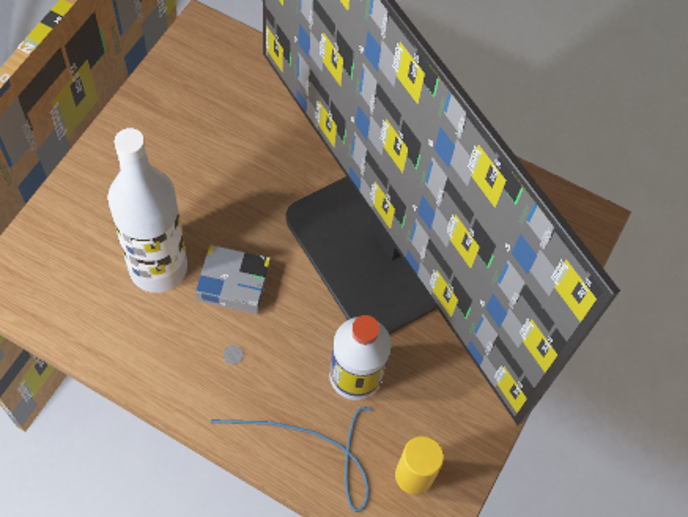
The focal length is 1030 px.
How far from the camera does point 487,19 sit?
2341 millimetres

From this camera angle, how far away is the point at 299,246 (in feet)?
4.42

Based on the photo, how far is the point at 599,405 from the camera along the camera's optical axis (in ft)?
6.42

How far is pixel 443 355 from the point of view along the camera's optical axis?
1.29 meters

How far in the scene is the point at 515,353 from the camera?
108.8cm

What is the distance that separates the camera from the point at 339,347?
45.98 inches

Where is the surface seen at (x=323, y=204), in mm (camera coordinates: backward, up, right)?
(-1366, 72, -27)

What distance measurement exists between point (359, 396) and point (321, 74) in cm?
38.7

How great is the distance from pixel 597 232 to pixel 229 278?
0.49m

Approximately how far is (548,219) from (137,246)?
512 millimetres

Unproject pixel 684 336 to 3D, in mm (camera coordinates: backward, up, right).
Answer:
(-2029, -150, 653)

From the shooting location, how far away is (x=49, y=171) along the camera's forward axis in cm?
145.9

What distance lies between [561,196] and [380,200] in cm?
29.8

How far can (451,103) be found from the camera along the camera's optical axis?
3.119 feet

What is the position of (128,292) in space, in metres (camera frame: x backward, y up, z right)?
(-1.304, -0.043, -0.276)

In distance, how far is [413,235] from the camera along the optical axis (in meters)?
1.20
